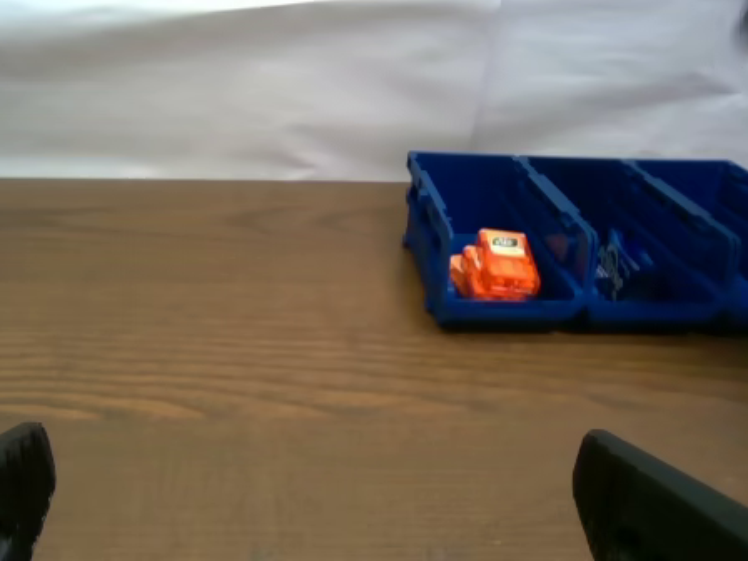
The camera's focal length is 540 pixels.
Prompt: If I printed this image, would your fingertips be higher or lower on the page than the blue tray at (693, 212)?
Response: lower

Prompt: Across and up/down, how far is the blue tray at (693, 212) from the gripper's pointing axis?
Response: 26.6cm right, then 6.9cm down

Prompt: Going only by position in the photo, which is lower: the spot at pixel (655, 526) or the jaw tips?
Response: the spot at pixel (655, 526)

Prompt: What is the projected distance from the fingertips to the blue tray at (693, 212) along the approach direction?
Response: 31.4cm

